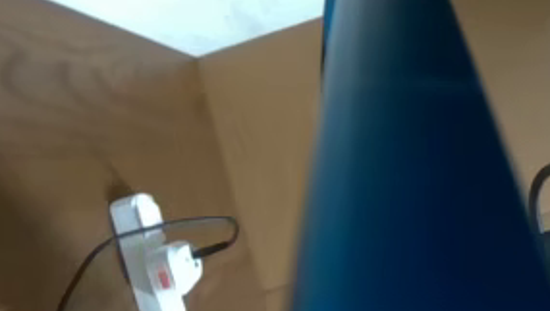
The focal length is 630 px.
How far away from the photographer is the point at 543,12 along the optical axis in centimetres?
93.5

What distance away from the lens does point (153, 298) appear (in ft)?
2.142

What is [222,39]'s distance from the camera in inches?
40.53

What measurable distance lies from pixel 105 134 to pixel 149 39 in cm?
26.1

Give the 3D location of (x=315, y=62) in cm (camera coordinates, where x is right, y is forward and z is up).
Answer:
(7.1, 105.5, 15.6)

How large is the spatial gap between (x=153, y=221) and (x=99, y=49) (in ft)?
0.709

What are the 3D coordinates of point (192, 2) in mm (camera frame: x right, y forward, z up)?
(-100, 790, 189)

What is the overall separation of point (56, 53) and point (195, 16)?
9.79 inches

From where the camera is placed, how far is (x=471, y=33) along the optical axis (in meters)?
0.964

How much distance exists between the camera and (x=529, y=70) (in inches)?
37.11

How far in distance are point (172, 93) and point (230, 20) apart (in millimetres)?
138

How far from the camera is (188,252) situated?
0.660 meters

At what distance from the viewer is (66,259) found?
562 millimetres

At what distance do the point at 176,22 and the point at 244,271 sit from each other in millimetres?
406

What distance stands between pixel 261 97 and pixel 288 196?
0.175 meters

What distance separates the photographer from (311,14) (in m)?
1.013

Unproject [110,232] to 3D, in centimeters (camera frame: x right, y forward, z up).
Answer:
(-15.8, 64.9, -7.5)

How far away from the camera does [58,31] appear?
2.195ft
